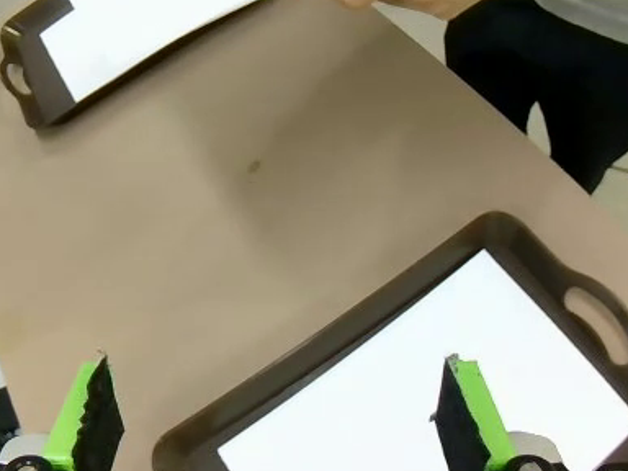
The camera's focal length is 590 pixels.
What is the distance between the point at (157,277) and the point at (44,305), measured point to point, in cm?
14.0 centimetres
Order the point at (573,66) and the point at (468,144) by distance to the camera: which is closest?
the point at (468,144)
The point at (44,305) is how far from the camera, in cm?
60.2 centimetres
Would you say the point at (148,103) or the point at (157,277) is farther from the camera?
the point at (148,103)
